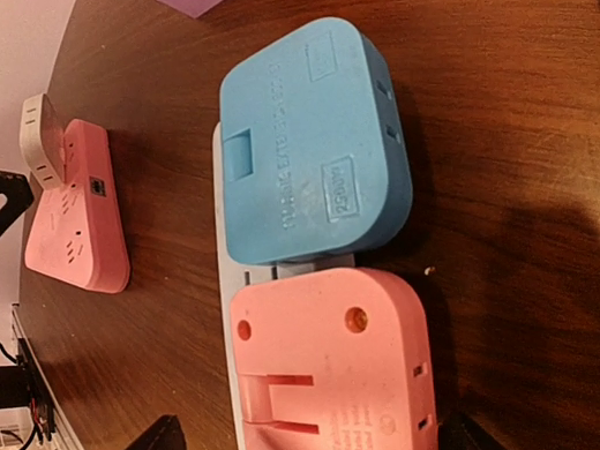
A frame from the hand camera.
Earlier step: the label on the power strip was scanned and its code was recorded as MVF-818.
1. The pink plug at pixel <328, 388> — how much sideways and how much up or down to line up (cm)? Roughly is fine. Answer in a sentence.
To face the pink plug at pixel <328, 388> head-on, the hand should translate 0 cm to the right and 2 cm up.
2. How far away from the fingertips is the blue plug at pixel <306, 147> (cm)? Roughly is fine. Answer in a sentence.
The distance separating the blue plug at pixel <306, 147> from the fingertips is 8 cm.
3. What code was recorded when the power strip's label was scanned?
The code recorded from the power strip's label was MVF-818.
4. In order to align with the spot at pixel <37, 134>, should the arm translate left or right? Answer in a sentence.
Measured against the claw, the spot at pixel <37, 134> lies left.
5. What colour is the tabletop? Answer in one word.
Brown
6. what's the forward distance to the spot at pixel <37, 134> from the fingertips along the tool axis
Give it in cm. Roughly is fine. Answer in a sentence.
The spot at pixel <37, 134> lies ahead of the gripper tips, along the gripper axis, by 16 cm.
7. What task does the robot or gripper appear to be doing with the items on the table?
It seems to be plugging adapters into a power strip or unplugging them from it.
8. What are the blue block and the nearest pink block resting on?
A long white strip
